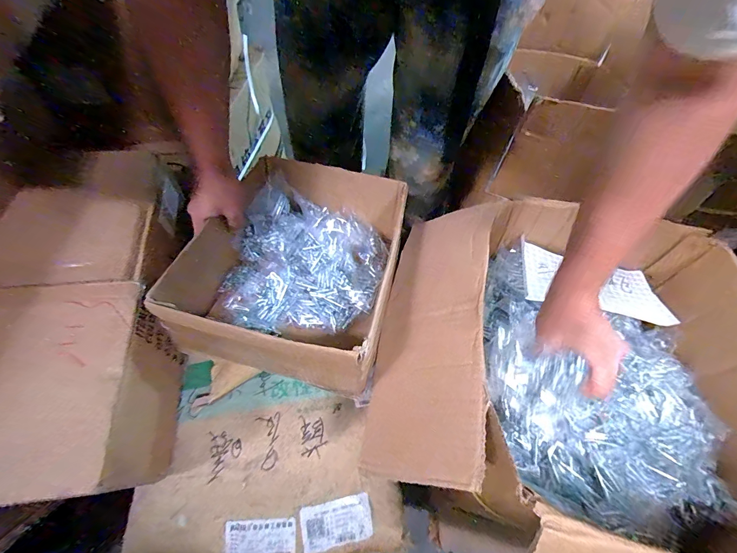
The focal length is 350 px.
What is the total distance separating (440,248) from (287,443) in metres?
0.367

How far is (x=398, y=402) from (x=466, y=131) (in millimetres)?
398

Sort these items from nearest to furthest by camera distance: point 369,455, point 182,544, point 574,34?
point 369,455, point 182,544, point 574,34

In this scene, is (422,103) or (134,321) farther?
(422,103)

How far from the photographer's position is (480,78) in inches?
18.62

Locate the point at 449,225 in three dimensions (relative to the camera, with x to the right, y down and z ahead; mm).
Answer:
(131, -81, 559)

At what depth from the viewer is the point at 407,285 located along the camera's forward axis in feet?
1.613

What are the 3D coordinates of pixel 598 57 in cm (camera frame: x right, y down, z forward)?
(58.2, -55.5, 88.2)

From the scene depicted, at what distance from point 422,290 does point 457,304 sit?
5.9cm

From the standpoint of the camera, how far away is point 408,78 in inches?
19.74

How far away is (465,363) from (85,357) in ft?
1.342

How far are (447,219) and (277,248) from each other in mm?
280

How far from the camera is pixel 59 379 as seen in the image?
362mm

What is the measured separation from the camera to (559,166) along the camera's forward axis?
518mm

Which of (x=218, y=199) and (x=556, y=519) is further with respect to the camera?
(x=218, y=199)

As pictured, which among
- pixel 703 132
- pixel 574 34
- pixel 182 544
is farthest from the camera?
pixel 574 34

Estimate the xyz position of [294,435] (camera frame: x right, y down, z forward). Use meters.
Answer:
(-0.111, 0.238, 0.522)

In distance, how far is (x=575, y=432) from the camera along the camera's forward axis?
476 mm

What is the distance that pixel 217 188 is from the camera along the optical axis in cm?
47.5

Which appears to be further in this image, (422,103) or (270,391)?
(270,391)

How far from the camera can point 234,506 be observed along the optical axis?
1.575ft

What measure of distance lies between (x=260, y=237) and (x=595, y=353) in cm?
45.2

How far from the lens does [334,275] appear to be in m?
0.509
